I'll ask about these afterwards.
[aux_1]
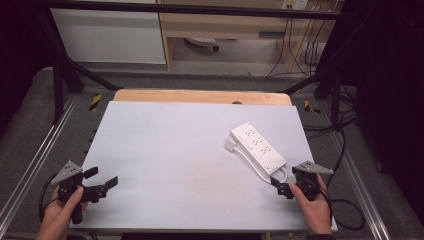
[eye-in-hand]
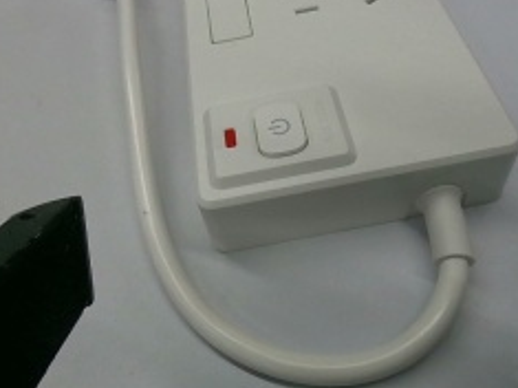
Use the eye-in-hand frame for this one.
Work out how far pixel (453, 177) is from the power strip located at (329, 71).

The estimated distance from the power strip located at (329, 71) to pixel (453, 177) is 4.7cm.

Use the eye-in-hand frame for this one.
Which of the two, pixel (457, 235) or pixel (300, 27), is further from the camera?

For pixel (457, 235) versus pixel (300, 27), the deeper object is pixel (300, 27).

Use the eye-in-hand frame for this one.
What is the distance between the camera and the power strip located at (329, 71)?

The distance from the camera to the power strip located at (329, 71) comes out to 14.2cm.

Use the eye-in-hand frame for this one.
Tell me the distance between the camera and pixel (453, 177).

Looking through the camera, pixel (453, 177) is about 12.6cm away.

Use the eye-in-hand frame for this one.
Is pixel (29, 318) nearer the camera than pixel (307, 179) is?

yep

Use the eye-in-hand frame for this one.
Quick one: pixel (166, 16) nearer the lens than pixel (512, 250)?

nope

